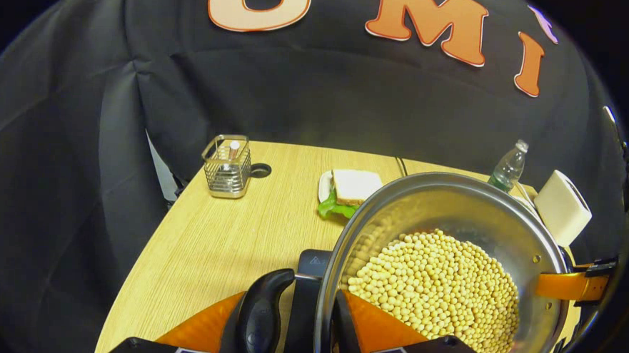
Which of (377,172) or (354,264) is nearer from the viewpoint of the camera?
(354,264)

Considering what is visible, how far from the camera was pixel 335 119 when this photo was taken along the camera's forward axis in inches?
22.95

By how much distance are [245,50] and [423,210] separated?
549 millimetres

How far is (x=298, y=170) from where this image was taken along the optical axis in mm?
486

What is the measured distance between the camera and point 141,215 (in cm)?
50.3

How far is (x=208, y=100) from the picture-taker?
22.30 inches

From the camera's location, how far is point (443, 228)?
0.715 feet

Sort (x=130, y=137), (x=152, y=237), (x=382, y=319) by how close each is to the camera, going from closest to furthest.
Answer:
1. (x=382, y=319)
2. (x=152, y=237)
3. (x=130, y=137)

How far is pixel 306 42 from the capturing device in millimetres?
451

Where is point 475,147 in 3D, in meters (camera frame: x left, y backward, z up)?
(-0.504, -0.573, 0.114)

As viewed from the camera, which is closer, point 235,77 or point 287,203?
point 287,203

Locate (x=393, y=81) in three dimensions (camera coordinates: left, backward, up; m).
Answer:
(-0.202, -0.501, 0.273)

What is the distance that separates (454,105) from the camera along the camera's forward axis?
1.648 feet

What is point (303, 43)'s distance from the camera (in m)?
0.453

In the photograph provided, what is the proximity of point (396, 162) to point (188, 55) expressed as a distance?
2.158 feet

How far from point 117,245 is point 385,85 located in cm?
85.2

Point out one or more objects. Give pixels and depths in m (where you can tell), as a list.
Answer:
- steel pot (446, 202): 0.203 m
- wire basket (226, 167)
- plate (325, 187): 0.425 m

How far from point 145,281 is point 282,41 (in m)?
0.604
